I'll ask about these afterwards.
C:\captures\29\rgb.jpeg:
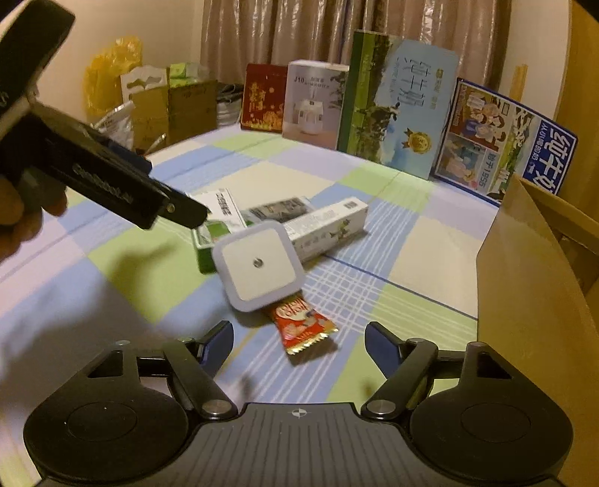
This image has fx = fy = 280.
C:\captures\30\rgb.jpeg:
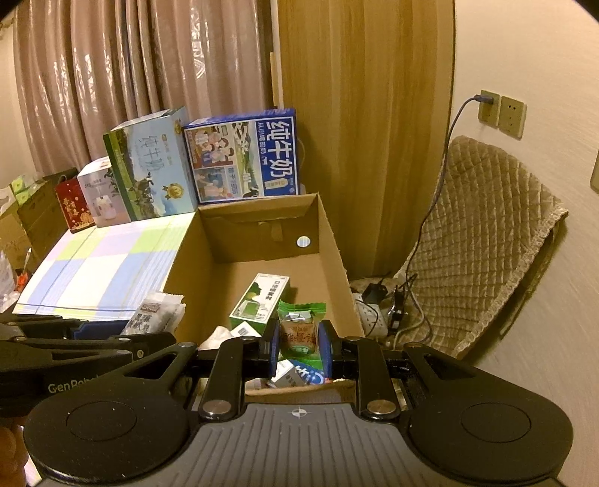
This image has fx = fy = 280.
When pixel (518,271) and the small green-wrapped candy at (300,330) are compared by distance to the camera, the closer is the small green-wrapped candy at (300,330).
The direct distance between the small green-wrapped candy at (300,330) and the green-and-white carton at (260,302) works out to 0.270 meters.
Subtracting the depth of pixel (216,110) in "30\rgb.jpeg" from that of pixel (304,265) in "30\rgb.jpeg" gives -0.814 meters.
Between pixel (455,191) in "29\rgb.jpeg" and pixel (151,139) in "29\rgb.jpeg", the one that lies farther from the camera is pixel (151,139) in "29\rgb.jpeg".
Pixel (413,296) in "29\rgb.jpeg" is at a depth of 0.268 meters.
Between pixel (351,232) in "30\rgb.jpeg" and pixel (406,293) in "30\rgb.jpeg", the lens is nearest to pixel (406,293) in "30\rgb.jpeg".
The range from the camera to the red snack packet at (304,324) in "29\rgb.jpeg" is 0.207 meters.
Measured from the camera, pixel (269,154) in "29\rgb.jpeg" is 0.520 meters away.
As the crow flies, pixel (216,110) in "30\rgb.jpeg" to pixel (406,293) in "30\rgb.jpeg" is 1.327 meters.
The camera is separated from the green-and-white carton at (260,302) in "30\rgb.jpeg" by 0.404 meters.
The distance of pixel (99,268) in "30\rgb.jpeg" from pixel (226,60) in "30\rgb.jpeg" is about 1.276 meters.
